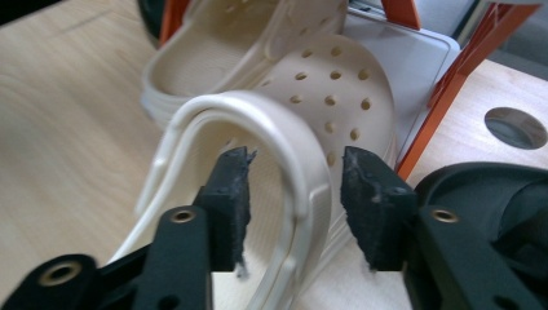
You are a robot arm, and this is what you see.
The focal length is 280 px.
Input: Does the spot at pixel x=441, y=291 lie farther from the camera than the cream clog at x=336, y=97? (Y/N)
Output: N
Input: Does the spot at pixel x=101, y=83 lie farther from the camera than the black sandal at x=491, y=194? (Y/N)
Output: Y
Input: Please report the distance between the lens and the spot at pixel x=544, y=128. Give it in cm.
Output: Around 24.9cm.
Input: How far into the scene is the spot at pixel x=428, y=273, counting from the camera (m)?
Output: Estimated at 0.067m.
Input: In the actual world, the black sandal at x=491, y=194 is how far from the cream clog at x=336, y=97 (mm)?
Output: Close to 128mm.
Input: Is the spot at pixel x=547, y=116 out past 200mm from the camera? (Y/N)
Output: Y
